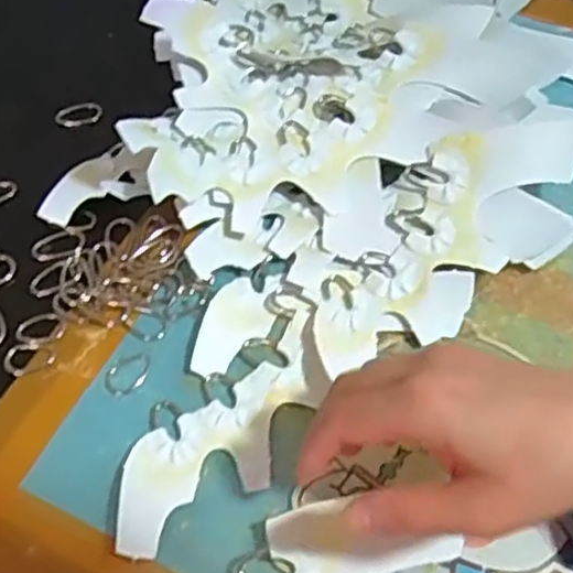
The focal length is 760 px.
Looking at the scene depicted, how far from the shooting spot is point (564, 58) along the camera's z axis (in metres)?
0.57

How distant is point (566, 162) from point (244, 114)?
0.21 metres

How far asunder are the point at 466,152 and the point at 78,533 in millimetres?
317

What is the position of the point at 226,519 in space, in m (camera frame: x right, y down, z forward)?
(-0.031, 0.119, 0.408)

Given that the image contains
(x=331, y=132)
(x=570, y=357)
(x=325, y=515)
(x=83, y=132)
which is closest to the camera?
(x=325, y=515)

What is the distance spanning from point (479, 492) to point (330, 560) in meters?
0.11

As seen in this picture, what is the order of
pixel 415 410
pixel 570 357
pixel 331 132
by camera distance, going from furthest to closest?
pixel 331 132 → pixel 570 357 → pixel 415 410

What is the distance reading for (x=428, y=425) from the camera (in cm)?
30.8

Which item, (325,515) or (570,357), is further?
(570,357)

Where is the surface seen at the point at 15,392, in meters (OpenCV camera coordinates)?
(-0.156, 0.060, 0.450)

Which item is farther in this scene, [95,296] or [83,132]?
[83,132]

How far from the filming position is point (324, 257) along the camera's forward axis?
482 millimetres

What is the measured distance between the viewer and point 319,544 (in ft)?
1.27

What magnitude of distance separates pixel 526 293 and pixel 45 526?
304 mm

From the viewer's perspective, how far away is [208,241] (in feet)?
1.61

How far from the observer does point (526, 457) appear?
30.1cm

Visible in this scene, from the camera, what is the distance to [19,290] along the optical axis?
487 mm

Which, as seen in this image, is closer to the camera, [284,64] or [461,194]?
[461,194]

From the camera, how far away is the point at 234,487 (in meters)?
0.41

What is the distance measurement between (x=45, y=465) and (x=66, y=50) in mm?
357

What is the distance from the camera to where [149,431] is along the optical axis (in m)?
0.43

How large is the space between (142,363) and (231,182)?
0.12 metres

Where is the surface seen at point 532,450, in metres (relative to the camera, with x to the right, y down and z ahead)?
(0.094, 0.062, 0.301)
